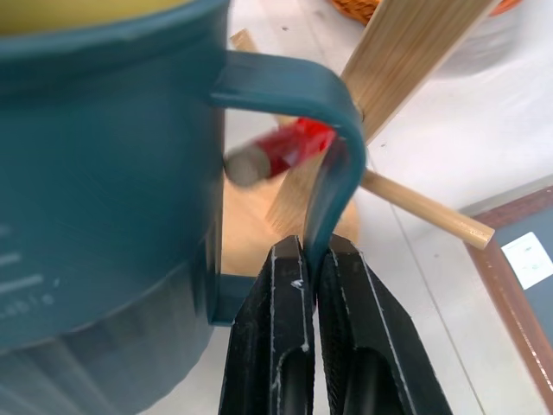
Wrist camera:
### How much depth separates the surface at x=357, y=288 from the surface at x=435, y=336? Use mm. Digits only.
162

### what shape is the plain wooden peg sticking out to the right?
it's a straight, thin rod with a round cross-section.

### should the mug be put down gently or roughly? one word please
gently

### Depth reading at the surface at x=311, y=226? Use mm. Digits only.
81

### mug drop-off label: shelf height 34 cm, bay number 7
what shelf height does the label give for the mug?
34 cm

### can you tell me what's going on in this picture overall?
a black gripper is holding a teal mug by its handle, close to a wooden stand with pegs. the stand is on a pale surface, with part of a woven orange item at the top and a brown-edged panel on the right.

